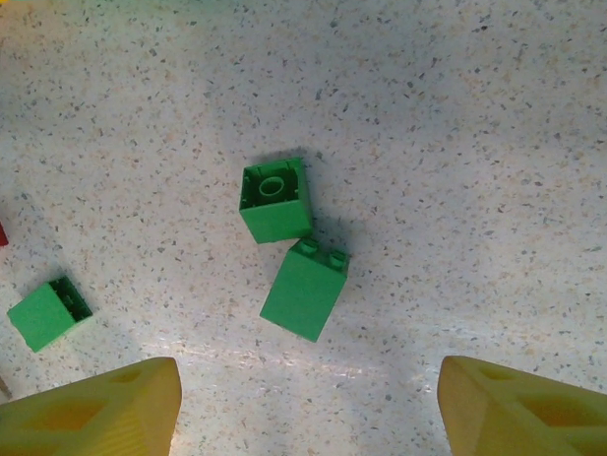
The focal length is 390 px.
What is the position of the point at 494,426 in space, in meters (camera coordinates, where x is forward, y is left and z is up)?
(0.067, -0.034, -0.035)

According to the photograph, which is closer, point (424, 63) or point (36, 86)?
point (424, 63)

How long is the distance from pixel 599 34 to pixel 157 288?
27.0cm

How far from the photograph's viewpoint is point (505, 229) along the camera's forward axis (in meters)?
0.20

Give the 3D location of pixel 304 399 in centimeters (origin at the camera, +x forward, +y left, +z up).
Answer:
(23.0, -0.1, -10.3)

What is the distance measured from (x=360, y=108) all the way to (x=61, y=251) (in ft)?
0.67

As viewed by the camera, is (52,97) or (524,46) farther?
(52,97)

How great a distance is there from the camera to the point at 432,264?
0.21 metres

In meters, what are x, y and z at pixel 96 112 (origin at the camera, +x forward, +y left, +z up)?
(0.228, 0.123, 0.068)

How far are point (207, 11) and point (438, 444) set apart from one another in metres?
0.28

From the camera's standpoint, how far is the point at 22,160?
23.9 centimetres

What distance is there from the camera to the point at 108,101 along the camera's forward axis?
0.23 meters

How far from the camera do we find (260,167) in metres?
0.21

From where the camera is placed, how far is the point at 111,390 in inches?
2.83

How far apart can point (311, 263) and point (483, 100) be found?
12.0cm

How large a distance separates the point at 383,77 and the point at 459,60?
0.04 meters

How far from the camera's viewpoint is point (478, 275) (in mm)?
206

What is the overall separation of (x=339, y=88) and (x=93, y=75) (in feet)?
0.47

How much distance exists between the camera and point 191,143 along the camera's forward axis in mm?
221

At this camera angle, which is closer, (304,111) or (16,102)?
(304,111)

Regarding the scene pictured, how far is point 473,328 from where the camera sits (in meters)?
0.21
